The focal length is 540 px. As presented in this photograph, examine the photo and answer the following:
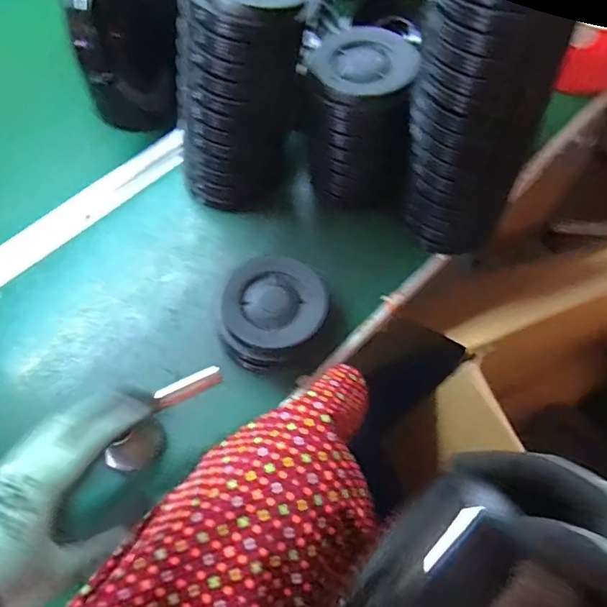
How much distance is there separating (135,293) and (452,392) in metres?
0.38

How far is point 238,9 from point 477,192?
0.995ft

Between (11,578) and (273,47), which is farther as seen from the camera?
(273,47)

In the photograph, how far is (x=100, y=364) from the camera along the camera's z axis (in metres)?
0.58

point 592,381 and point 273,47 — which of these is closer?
point 273,47

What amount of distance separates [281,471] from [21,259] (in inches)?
16.34

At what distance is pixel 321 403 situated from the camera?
48.0 cm

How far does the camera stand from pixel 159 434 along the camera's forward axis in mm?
523

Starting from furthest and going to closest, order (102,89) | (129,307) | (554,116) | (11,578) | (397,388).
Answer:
1. (397,388)
2. (554,116)
3. (102,89)
4. (129,307)
5. (11,578)

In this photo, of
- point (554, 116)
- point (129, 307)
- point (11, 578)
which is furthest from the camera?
point (554, 116)

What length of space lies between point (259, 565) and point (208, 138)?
457 millimetres

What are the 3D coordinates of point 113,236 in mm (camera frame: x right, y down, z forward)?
(-228, -81, 645)

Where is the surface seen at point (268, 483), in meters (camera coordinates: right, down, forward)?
(-0.027, 0.140, 0.416)

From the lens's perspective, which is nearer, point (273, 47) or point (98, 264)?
point (273, 47)

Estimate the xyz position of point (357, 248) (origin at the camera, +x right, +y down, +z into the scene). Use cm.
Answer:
(6.9, -7.0, 67.9)

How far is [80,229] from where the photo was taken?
0.65 metres

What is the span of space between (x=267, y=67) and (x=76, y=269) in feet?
1.03

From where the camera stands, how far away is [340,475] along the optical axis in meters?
0.45

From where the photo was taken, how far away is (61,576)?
31.2cm

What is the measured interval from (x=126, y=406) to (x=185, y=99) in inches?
14.71

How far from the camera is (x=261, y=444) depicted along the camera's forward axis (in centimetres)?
44.6

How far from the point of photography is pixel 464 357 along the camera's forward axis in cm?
61.2

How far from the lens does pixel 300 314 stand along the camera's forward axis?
0.56 metres
